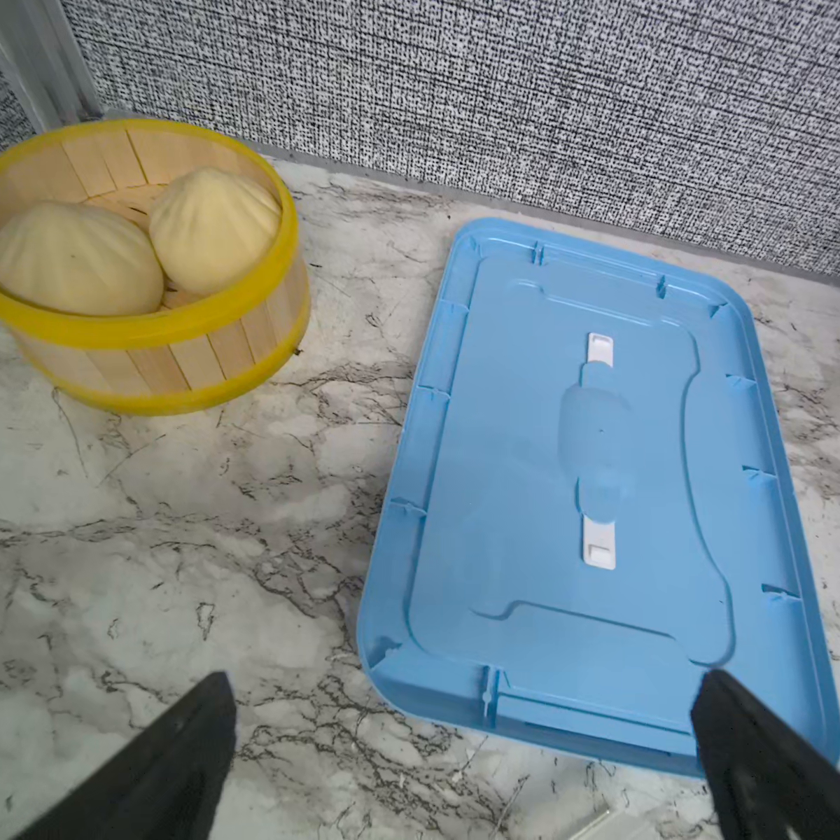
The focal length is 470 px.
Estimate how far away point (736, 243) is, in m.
0.47
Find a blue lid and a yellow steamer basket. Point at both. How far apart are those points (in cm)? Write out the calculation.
Blue lid: at (590, 549), depth ~ 26.3 cm
Yellow steamer basket: at (174, 360), depth ~ 24.0 cm
Offset in the image plane ~ 23.9 cm
Depth offset = 26.3 - 24.0 = 2.3 cm
Distance = sqrt(offset in the image plane**2 + depth offset**2) = sqrt(23.9**2 + 2.3**2) = 24.0 cm
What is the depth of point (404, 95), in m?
0.40
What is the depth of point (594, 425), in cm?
30.7
